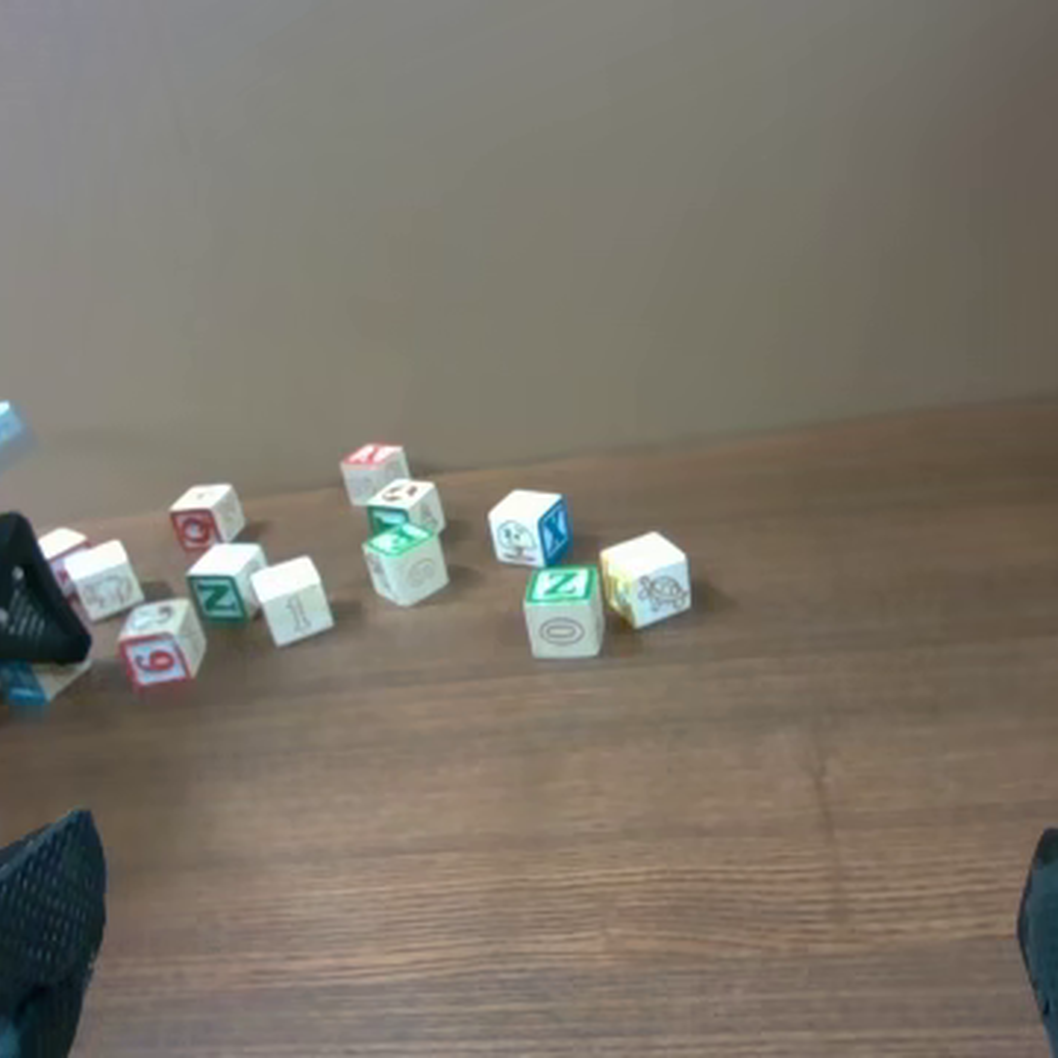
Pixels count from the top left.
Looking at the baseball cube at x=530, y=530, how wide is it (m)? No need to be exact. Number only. 0.04
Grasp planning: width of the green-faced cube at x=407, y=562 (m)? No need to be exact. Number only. 0.04
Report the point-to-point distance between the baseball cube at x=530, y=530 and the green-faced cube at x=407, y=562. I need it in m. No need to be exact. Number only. 0.07
